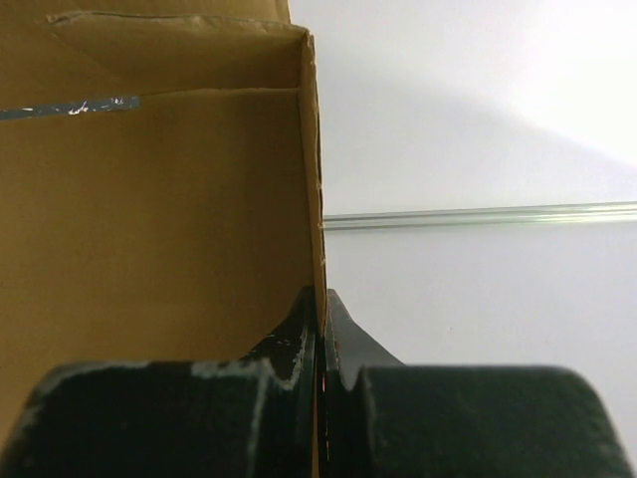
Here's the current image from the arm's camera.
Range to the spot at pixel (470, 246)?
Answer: 0.796 m
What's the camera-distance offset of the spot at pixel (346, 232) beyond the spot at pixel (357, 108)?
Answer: 0.194 m
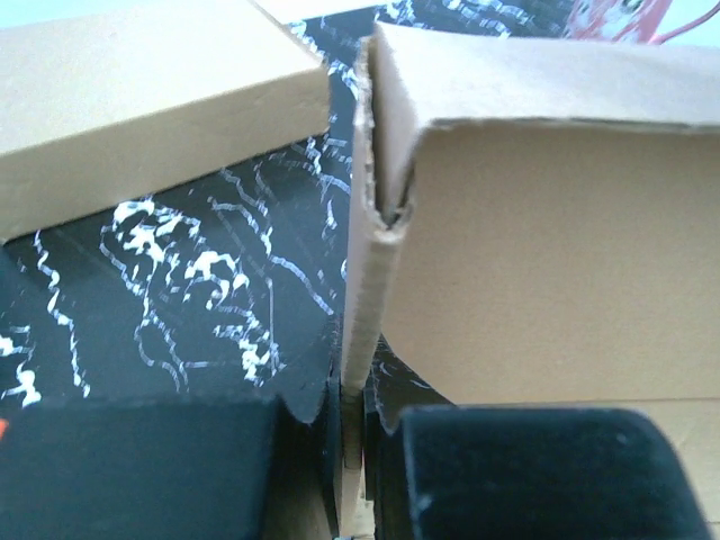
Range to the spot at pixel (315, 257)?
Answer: 0.299 m
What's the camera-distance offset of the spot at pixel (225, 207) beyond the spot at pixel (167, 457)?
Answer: 0.292 m
